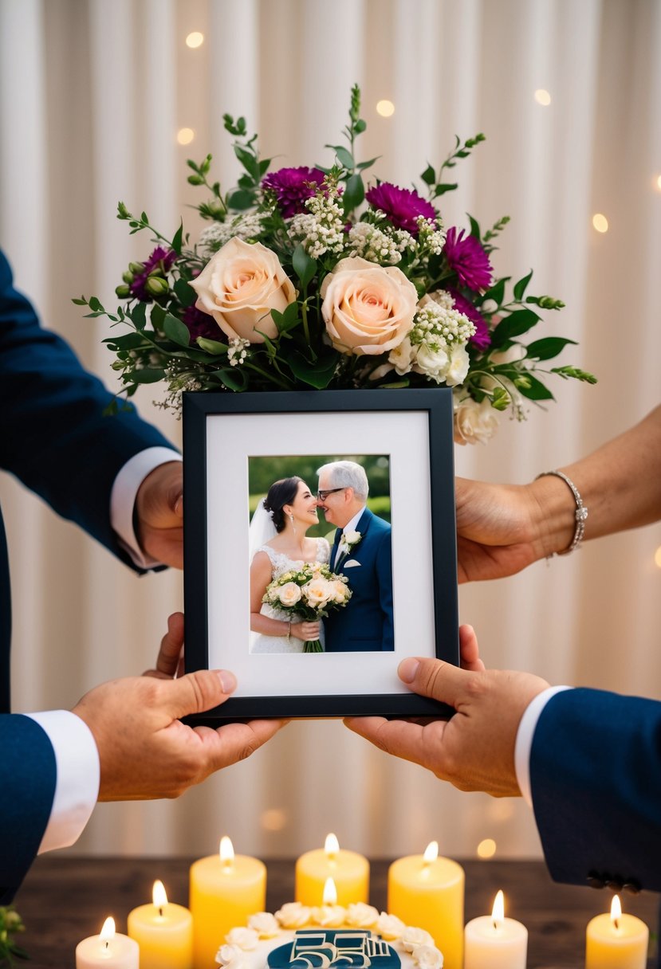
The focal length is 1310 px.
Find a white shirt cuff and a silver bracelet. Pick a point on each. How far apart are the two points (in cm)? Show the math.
White shirt cuff: pixel (70, 776), depth ≈ 88.2 cm
Silver bracelet: pixel (576, 514), depth ≈ 115.6 cm
Offset across the image ≈ 42.9 cm
Depth offset = 115.6 − 88.2 = 27.4 cm
Straight-line distance = √(offset across the image² + depth offset²) = √(42.9² + 27.4²) = 50.9 cm
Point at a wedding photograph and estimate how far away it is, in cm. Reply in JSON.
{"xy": [320, 555], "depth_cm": 92.6}
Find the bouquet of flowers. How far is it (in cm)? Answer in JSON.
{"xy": [333, 292], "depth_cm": 89.0}
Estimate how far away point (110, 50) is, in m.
1.486
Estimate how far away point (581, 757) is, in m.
0.846
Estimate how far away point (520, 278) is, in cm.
154.1
